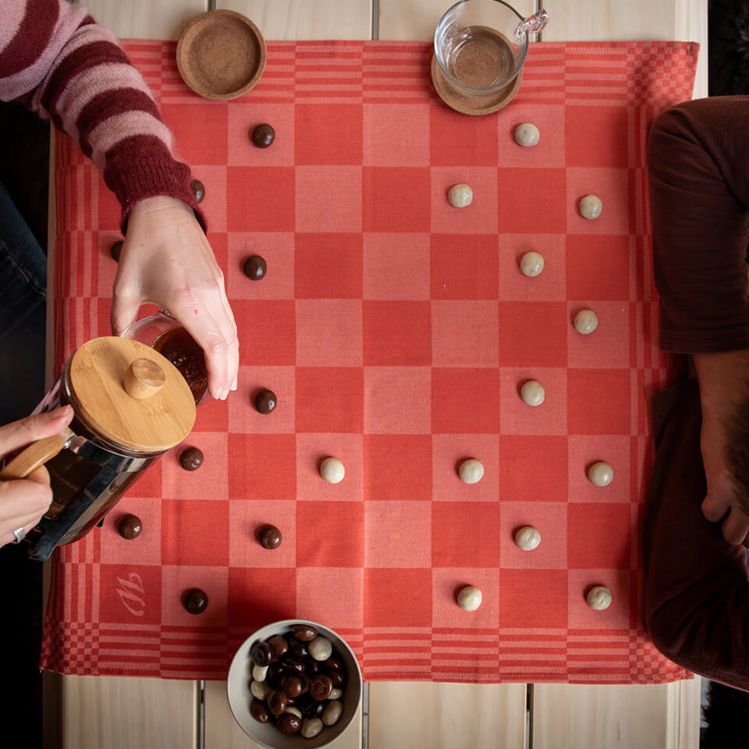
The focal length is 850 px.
Looking at this photo, what's the depth of the bamboo lid, in cm? Round it.

65 cm

Looking at this photo, what's the depth of the cork coaster @ (221, 55), in cm? Round it.

93 cm

Looking at this photo, what's the depth of the spot at pixel (240, 25), in cm? Round it.

92 cm

Looking at this photo, what's the depth of the spot at pixel (296, 542), in cm? Round it.

92 cm

Looking at this photo, what's the depth of the spot at pixel (384, 136), in cm? Round it.

94 cm

Looking at this photo, what's the depth of the spot at pixel (471, 562), in cm? Round it.

93 cm

